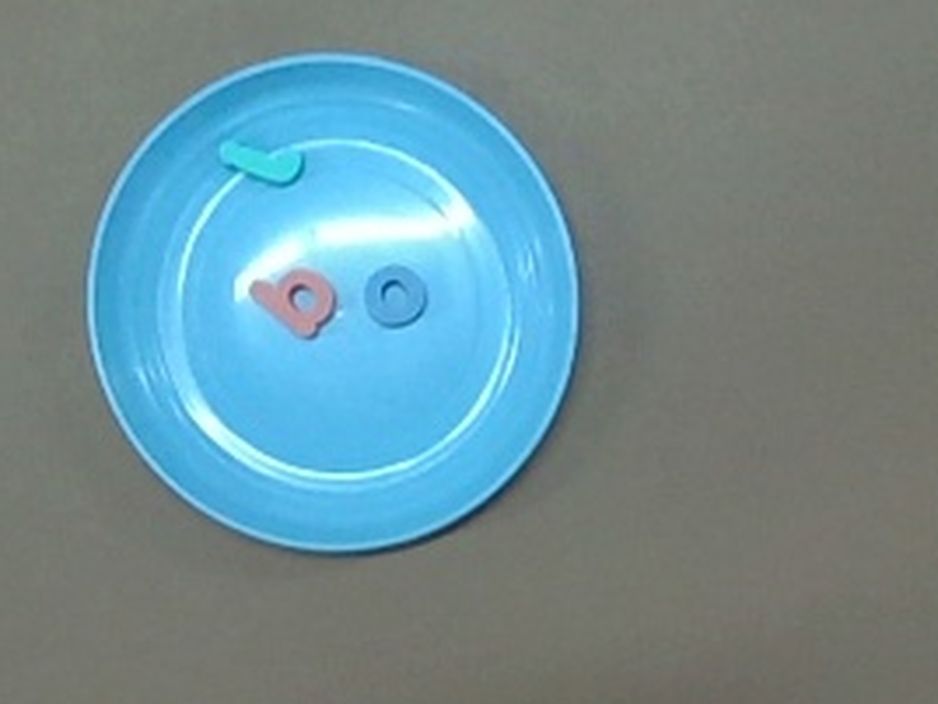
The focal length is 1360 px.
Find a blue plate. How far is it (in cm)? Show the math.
Location: (334, 281)
Endpoints: (158, 128), (507, 477)
Size in pixels = √((507 - 158)² + (477 - 128)²) = 494 px
True size ≈ 19.7 cm
Distance = focal length × true size / size in pixels = 1360 × 19.7 / 494 = 54.2 cm
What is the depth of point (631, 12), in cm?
55.8
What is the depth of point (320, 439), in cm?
57.1
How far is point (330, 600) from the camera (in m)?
0.58
